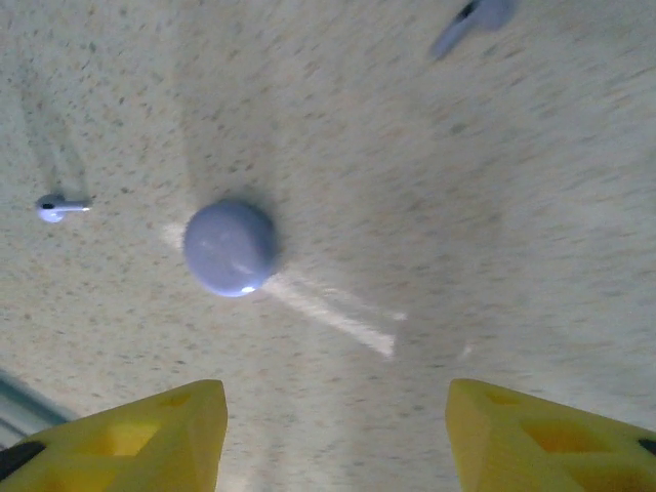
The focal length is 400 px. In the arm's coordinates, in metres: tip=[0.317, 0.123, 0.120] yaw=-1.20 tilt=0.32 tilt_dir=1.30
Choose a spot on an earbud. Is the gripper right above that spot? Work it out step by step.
Earbud: at (53, 207)
Where the gripper would land: (392, 261)
Error right in the picture ≈ -0.195 m
Error up in the picture ≈ 0.023 m
Picture right, in the arm's axes = (cos(yaw), sin(yaw)) = (cos(-1.20), sin(-1.20)) = (0.362, -0.932)
Picture up, in the arm's axes = (-sin(yaw), cos(yaw)) = (0.932, 0.362)
Move = error right × picture right + error up × picture up = -0.195 × (0.362, -0.932) + 0.023 × (0.932, 0.362) = (-0.049, 0.190) m
Target = tip + move = (0.317, 0.123) + (-0.049, 0.190) = (0.268, 0.313) m
Length of the move = √((-0.049)² + 0.190²) = 0.196 m
Lined up (within 0.02 m)? 0.196 ≥ 0.02, so no
